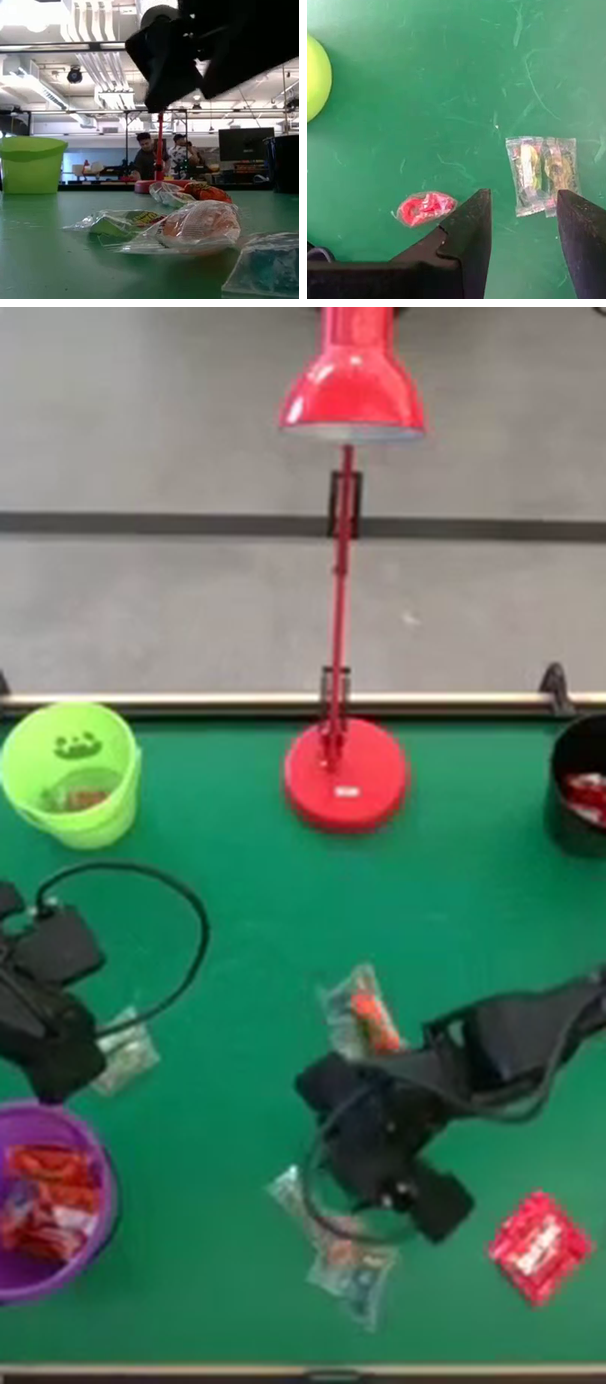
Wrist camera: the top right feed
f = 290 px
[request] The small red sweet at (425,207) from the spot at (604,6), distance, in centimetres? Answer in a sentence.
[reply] Between the small red sweet at (425,207) and the spot at (604,6), the distance is 26.4 cm.
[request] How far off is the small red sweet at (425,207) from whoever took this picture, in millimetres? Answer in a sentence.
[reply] From the lens, the small red sweet at (425,207) is about 293 mm away.
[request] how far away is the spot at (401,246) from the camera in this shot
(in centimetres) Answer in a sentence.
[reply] Relative to the camera, the spot at (401,246) sits at a depth of 31.5 cm.
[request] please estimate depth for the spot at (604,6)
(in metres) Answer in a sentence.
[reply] The range from the camera to the spot at (604,6) is 0.266 m.
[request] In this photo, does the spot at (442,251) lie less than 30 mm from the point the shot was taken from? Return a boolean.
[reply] False
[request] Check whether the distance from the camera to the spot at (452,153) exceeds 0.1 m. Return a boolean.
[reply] True
